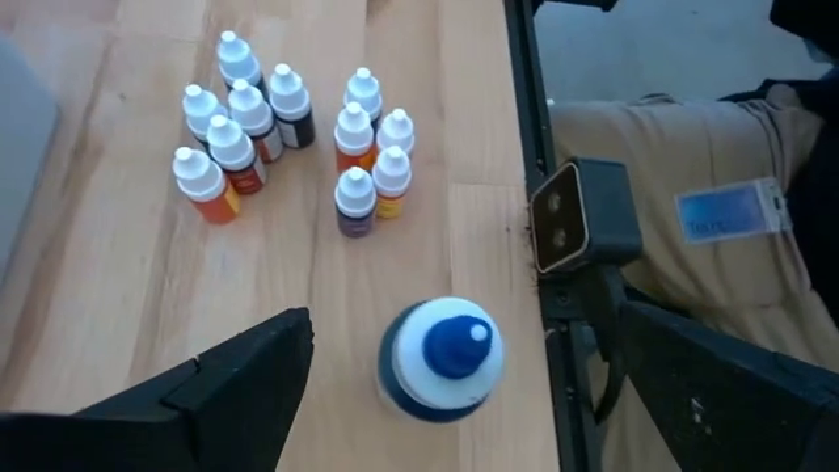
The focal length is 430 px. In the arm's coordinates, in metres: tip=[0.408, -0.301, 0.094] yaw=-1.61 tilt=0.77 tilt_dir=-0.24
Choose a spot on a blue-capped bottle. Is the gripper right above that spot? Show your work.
Blue-capped bottle: pixel (441, 349)
Spot straight below the gripper: (462, 314)
Gap right in the image ≈ -0.009 m
Gap up in the image ≈ -0.010 m
Image right, in the arm's axes = (cos(yaw), sin(yaw)) = (cos(-1.61), sin(-1.61)) = (-0.039, -0.999)
Image up, in the arm's axes = (-sin(yaw), cos(yaw)) = (0.999, -0.039)
Move = gap right × image right + gap up × image up = -0.009 × (-0.039, -0.999) + (-0.010) × (0.999, -0.039) = (-0.010, 0.009) m
New position = tip + move = (0.408, -0.301) + (-0.010, 0.009) = (0.398, -0.292) m
Distance to move = √((-0.010)² + 0.009²) = 0.013 m
Lined up (within 0.02 m)? 0.013 < 0.02, so yes
